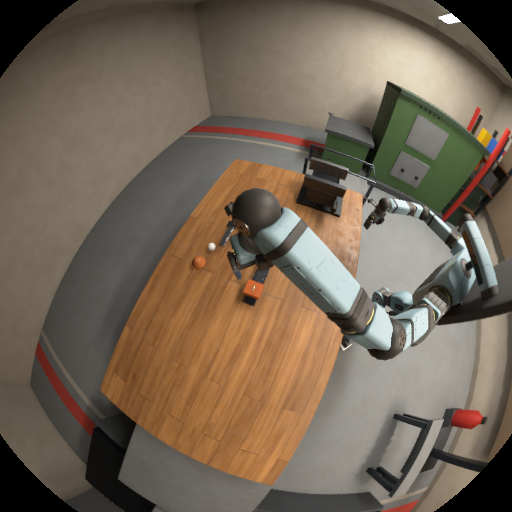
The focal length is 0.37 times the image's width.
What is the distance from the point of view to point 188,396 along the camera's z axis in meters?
0.767

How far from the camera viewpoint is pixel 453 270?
1.509 feet

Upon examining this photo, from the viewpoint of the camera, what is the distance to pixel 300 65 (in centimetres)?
243.0

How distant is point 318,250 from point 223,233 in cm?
103.0

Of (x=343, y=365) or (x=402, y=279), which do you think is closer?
(x=343, y=365)

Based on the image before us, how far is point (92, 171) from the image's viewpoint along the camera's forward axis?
207.1cm

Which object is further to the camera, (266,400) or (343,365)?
(343,365)

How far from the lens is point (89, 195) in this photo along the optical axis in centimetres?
219.9

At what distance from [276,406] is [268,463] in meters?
0.395

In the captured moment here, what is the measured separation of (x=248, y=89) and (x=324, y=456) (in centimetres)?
662.3

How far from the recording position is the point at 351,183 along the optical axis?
1.893 meters

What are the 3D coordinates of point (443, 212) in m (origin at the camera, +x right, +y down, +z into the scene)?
(3.727, -0.865, 2.328)

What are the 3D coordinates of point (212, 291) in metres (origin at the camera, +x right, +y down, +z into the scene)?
(-0.251, 0.205, 1.053)

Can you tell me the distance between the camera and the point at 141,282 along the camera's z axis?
1.994m

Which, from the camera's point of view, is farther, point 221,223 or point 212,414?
point 221,223

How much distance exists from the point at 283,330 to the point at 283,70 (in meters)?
4.816

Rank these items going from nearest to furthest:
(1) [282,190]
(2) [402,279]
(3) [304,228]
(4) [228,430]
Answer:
(3) [304,228], (4) [228,430], (1) [282,190], (2) [402,279]

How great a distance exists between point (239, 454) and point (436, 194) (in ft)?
13.849

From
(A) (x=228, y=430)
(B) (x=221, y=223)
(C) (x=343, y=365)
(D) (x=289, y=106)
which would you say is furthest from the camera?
(D) (x=289, y=106)

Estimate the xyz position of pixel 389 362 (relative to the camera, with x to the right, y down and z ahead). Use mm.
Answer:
(1472, 1175, 1468)

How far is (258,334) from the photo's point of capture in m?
0.936

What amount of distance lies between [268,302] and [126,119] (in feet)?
12.544

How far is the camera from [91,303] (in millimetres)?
1842
